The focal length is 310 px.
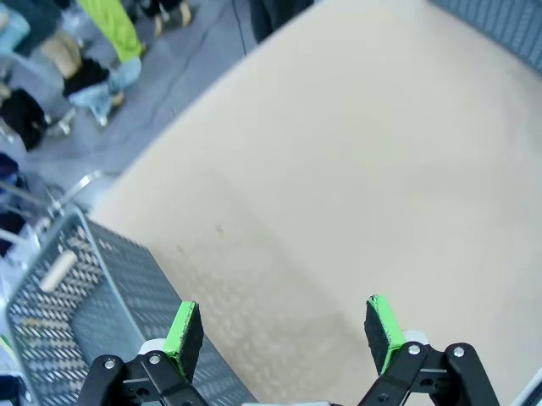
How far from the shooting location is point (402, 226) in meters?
0.32

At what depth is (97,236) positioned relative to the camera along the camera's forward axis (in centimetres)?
28.6

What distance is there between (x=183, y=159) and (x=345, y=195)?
0.754 ft

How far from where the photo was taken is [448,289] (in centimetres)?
28.1

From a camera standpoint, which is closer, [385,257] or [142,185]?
[385,257]

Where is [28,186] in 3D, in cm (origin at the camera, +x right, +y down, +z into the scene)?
(-198.2, -15.2, 196.6)

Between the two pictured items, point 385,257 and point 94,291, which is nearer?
point 385,257

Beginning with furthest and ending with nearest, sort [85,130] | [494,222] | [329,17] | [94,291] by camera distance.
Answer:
[85,130] > [329,17] > [94,291] > [494,222]

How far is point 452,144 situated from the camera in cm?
32.6

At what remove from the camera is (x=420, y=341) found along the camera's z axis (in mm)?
90

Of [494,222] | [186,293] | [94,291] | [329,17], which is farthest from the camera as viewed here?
[329,17]

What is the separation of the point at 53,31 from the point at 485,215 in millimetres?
1921

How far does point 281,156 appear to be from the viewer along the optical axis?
15.08 inches

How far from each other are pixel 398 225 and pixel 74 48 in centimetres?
195.4

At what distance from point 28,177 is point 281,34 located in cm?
257.5

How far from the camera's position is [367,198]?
33.7 cm

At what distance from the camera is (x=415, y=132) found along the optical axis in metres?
0.34

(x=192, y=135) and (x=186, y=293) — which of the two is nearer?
(x=186, y=293)

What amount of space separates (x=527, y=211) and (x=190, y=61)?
1940mm

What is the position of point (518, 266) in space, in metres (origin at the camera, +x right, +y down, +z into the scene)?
(0.280, 0.069, 0.261)

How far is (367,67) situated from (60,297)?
0.55 meters

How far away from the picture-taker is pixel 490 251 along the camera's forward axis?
0.28 m

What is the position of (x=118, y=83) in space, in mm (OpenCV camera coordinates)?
(-1061, -850, 1854)
